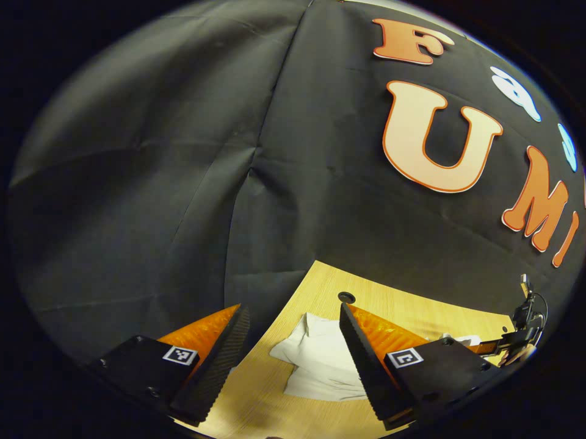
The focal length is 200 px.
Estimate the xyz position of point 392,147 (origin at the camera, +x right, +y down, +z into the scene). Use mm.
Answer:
(254, -210, 424)

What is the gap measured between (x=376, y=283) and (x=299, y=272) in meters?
0.284

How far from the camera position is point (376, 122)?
41.7 centimetres

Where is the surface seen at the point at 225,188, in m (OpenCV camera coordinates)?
(-0.172, -0.089, 0.471)

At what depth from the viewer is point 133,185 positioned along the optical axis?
288 mm

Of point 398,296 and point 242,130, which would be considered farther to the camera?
point 398,296

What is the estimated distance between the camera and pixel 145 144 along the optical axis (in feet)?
0.886

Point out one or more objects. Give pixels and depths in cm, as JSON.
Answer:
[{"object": "table", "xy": [394, 308], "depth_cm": 52.2}, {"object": "trousers", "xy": [315, 353], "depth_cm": 32.8}]

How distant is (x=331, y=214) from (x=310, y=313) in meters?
0.323

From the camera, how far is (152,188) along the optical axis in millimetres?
326

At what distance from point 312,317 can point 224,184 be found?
1.429ft

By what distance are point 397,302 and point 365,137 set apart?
597mm

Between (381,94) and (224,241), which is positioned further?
(224,241)

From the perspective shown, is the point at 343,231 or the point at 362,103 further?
the point at 343,231

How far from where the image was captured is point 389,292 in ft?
1.913

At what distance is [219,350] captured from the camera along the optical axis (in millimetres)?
75

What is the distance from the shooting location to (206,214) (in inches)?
17.99

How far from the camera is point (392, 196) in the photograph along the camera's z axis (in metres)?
0.473
